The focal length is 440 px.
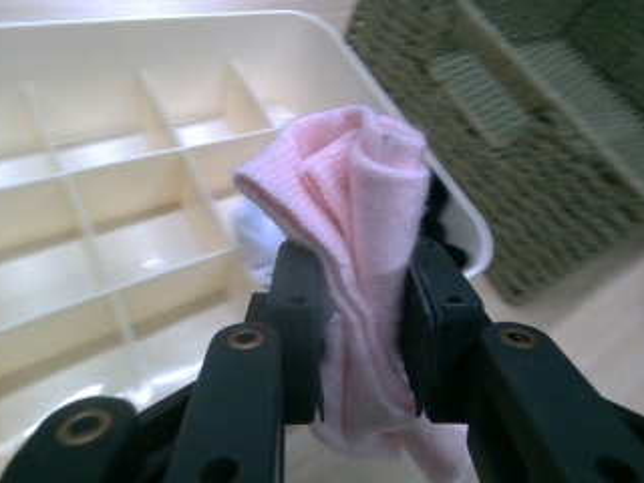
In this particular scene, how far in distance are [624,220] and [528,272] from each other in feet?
0.229

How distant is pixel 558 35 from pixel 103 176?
585mm

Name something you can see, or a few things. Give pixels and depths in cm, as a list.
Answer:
- pink cloth [353, 212]: 8.7 cm

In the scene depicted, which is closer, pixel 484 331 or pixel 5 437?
pixel 484 331

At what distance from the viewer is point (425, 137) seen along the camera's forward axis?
1.068 ft

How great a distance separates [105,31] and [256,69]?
98mm

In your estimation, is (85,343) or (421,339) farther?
(85,343)

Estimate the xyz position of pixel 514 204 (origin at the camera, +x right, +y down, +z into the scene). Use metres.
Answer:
(0.124, -0.024, 0.283)

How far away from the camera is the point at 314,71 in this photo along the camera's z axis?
0.970ft

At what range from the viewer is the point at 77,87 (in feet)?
0.776

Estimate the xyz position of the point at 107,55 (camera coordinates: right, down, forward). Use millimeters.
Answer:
(-116, -101, 233)

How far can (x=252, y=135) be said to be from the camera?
0.249m

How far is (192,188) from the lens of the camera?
23.2cm

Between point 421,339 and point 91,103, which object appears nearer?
point 421,339

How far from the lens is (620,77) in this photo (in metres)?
0.529

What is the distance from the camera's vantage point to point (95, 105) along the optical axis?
250 millimetres

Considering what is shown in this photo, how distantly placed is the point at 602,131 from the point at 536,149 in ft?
0.957

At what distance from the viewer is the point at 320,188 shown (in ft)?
0.281
